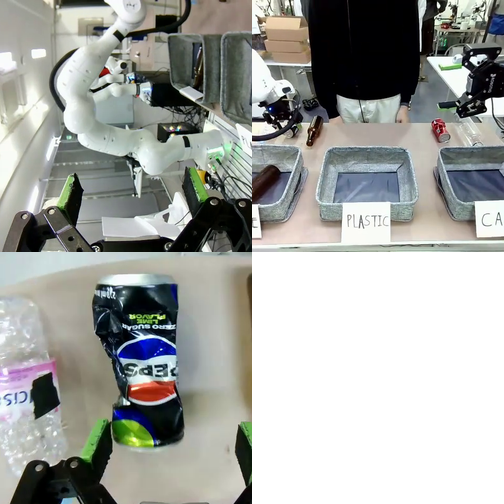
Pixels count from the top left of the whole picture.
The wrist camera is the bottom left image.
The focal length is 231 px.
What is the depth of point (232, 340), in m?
0.176
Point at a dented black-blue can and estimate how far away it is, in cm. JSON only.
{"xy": [142, 381], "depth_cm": 13.7}
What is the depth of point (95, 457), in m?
0.108
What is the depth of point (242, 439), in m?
0.124
